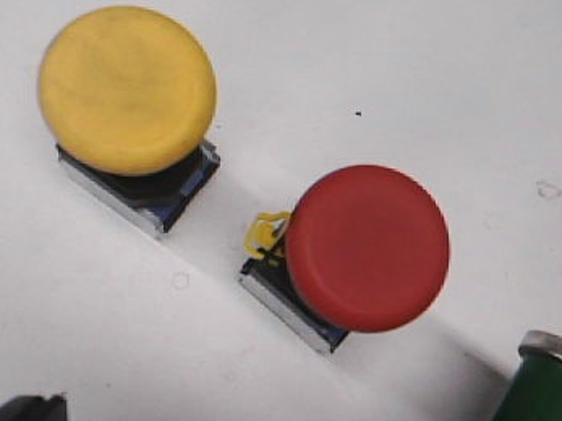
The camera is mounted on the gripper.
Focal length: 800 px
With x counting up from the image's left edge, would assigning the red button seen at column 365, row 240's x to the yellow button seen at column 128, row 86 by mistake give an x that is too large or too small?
too large
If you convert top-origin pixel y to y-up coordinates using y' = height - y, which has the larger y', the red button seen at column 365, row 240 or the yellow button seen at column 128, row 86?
the yellow button
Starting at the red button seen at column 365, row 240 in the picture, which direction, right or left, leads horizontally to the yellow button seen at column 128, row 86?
left
